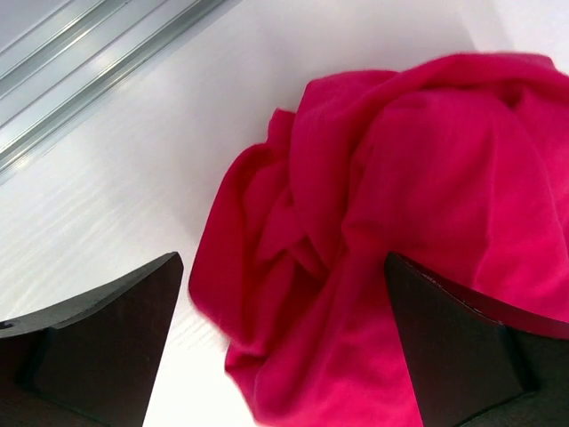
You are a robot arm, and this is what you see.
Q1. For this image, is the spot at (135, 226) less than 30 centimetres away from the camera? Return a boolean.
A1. True

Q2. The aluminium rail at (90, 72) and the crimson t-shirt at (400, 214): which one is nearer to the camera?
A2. Looks like the crimson t-shirt.

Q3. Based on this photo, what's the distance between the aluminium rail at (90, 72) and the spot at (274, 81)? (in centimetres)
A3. 9.7 centimetres or so.

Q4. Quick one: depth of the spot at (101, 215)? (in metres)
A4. The spot at (101, 215) sits about 0.197 metres away.

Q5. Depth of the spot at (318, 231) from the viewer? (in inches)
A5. Maybe 5.7 inches.

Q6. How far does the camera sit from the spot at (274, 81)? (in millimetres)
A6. That's 197 millimetres.

